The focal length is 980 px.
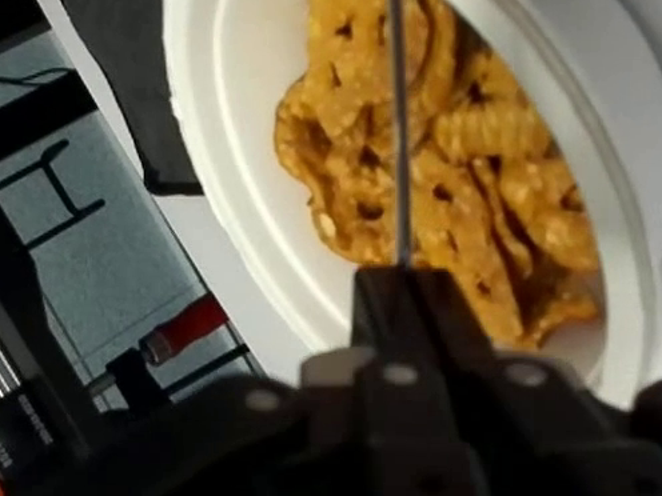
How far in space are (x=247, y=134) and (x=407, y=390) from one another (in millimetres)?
177

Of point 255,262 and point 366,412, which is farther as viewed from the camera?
point 255,262

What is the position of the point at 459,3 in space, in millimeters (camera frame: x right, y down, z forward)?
(23, -45, 181)

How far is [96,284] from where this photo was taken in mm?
2385

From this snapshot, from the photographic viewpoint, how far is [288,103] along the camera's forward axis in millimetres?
292

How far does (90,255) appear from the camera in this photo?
7.819ft

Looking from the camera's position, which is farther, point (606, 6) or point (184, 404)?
point (606, 6)

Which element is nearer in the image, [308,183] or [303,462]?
[303,462]

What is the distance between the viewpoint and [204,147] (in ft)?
0.954

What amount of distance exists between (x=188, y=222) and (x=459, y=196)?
251 mm

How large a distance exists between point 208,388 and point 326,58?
157 millimetres

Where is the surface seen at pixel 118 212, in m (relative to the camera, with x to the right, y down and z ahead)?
(-0.541, -0.090, 2.437)

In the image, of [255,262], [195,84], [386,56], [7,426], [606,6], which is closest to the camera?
[606,6]

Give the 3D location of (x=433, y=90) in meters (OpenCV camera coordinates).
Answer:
(0.023, -0.037, 0.234)

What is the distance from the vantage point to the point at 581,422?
0.395 feet

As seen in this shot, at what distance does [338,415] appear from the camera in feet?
0.420

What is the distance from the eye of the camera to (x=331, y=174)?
0.292 meters

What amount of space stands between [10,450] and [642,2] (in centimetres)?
41.5

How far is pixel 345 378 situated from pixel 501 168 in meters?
0.120

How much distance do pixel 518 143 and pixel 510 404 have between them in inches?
4.34

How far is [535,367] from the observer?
0.439 feet

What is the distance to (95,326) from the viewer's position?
2.382 metres

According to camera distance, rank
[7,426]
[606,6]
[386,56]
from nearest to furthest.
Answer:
[606,6] → [386,56] → [7,426]
